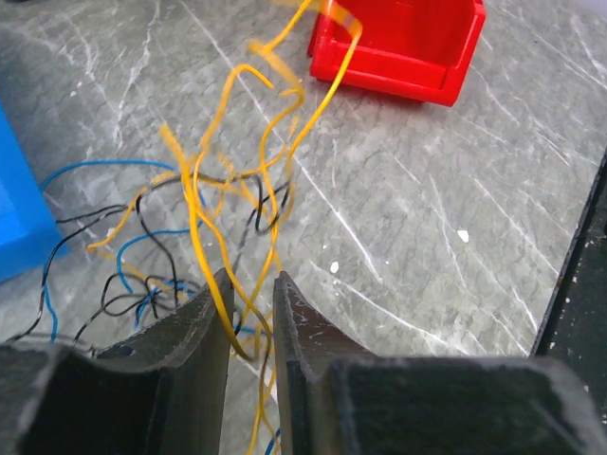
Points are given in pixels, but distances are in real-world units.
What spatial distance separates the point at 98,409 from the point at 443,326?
25.9 cm

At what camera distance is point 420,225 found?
0.305 meters

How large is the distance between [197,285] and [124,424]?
199 millimetres

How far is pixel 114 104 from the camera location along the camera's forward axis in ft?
0.955

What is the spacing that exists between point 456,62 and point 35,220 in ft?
1.005

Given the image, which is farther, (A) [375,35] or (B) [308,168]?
(A) [375,35]

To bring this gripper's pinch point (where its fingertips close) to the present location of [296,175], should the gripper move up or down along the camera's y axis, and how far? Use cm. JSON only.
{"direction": "up", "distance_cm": 5.6}

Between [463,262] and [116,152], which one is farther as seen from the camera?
[463,262]

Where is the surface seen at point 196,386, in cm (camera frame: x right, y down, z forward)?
(-2.0, 3.0, 7.6)

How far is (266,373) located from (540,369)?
209 millimetres

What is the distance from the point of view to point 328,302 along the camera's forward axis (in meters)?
0.258

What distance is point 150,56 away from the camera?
32.3 cm

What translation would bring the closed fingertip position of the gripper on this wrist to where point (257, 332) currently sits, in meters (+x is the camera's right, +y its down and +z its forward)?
(-0.009, 0.043, 0.090)

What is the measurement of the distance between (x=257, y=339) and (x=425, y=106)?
0.257 m

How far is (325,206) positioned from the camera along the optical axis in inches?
11.54

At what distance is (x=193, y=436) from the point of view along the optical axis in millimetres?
73

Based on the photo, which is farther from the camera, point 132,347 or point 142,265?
point 142,265

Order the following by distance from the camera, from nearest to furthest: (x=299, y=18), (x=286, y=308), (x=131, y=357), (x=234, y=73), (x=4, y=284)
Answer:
(x=131, y=357)
(x=286, y=308)
(x=4, y=284)
(x=234, y=73)
(x=299, y=18)

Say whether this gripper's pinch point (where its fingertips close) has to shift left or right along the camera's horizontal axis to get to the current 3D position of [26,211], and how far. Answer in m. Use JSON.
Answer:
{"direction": "left", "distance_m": 0.104}

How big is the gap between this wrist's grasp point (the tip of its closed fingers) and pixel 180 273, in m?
0.111

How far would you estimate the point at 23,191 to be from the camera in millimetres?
167

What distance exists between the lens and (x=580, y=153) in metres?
0.390

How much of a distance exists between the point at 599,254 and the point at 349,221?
201mm

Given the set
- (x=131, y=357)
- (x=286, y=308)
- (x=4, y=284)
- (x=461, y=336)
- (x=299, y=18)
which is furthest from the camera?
(x=299, y=18)

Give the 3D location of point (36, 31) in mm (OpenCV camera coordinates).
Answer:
(-212, -156, 307)

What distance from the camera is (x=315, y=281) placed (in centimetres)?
26.3

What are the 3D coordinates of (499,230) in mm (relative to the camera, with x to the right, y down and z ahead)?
(147, 3, 321)
